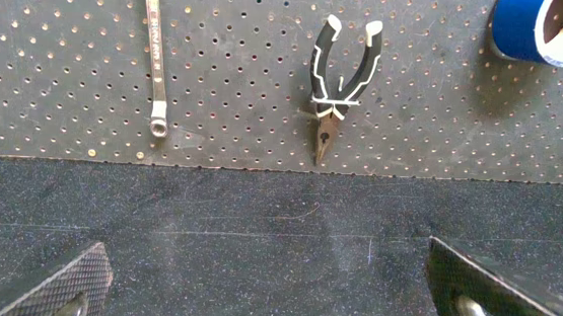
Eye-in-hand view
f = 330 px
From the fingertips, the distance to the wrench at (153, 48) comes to 10.3 in.
